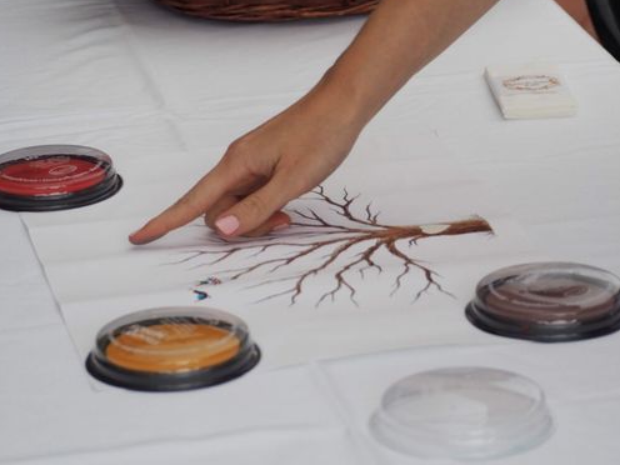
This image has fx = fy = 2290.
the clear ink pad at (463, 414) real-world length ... 0.09 m
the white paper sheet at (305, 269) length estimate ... 0.29 m
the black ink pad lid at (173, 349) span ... 0.09 m
